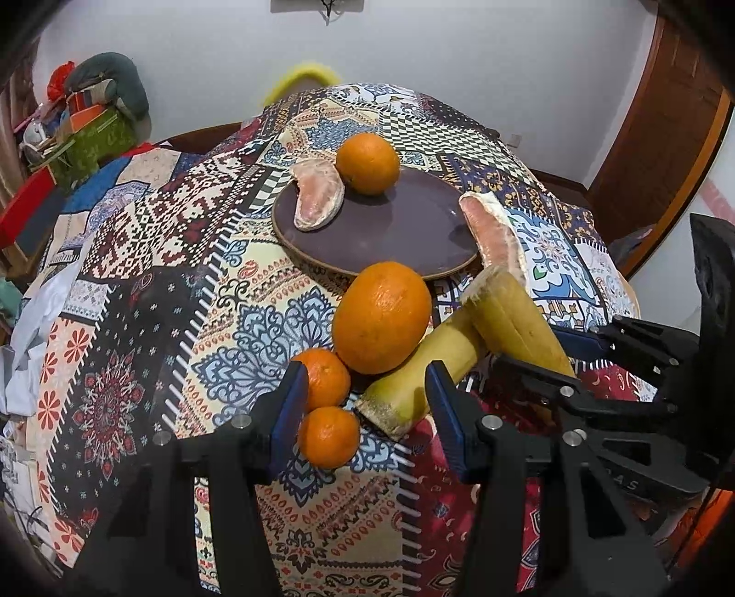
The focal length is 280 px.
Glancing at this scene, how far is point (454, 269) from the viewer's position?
19.8 cm

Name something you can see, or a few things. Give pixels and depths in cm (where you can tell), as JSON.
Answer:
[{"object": "patterned patchwork cloth", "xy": [161, 276], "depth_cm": 18.1}, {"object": "pomelo segment", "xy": [317, 198], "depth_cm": 23.9}, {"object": "wooden door", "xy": [666, 115]}, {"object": "dark purple plate", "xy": [404, 239], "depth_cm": 24.2}]

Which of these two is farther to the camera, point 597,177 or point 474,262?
point 597,177

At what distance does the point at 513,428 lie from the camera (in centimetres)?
7.0

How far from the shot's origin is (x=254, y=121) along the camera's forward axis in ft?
1.60

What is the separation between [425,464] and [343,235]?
18.7cm

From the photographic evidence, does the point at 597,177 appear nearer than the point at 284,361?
No

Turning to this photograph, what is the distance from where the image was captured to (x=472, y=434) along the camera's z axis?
72 millimetres

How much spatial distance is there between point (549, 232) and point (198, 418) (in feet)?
1.24

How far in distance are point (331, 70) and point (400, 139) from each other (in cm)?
104.2

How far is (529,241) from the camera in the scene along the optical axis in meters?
0.26

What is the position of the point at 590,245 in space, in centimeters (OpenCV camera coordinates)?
(30.5, -7.0, 29.7)

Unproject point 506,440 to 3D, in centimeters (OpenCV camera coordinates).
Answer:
(3.9, 4.1, 6.6)

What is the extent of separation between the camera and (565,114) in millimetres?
1204

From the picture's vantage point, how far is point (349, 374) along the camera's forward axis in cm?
15.5

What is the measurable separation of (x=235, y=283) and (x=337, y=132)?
0.34 metres

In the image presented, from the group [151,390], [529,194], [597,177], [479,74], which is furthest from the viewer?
[597,177]

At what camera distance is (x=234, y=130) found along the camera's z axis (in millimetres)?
673
